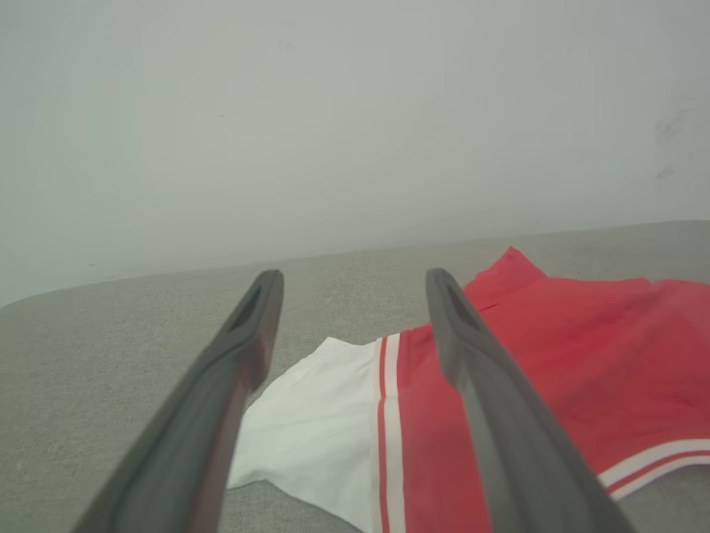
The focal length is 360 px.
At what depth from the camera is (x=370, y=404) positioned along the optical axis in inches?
9.83

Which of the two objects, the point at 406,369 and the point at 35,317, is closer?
the point at 406,369

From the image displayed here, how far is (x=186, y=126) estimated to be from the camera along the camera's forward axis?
539 millimetres

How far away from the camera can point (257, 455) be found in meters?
0.223

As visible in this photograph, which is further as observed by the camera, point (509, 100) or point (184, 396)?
point (509, 100)

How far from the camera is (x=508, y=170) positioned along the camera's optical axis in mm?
644

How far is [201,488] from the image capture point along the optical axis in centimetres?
5.9

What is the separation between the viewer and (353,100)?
55.3 cm

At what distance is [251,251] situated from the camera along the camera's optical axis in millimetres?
644

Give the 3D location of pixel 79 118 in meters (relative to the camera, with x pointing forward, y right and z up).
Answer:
(0.513, -0.397, 0.214)

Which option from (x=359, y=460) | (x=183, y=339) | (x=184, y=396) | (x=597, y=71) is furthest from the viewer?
(x=597, y=71)

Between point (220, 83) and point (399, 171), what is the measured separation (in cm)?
30.6

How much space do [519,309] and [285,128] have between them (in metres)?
0.446

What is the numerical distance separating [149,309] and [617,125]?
808 mm

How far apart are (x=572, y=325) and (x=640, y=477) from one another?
96 mm

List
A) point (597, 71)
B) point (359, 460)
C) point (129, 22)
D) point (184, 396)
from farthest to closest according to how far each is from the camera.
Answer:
point (597, 71) → point (129, 22) → point (359, 460) → point (184, 396)

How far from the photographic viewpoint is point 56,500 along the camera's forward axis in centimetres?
20.6

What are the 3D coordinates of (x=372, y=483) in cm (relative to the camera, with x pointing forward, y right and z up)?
(20.6, 1.0, -12.3)

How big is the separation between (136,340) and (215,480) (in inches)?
12.31

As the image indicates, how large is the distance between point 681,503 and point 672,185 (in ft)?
2.556

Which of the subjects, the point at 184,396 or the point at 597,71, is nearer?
the point at 184,396

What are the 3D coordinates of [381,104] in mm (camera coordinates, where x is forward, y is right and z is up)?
(561, 43, 257)

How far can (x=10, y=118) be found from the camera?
1.641 ft
